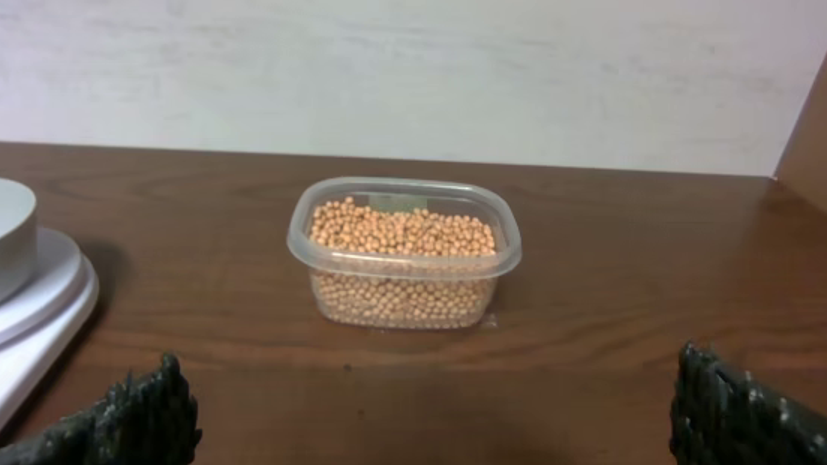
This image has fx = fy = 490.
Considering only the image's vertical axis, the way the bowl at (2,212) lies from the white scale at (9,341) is up.
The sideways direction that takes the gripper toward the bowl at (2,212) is left.
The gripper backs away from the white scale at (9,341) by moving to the right.
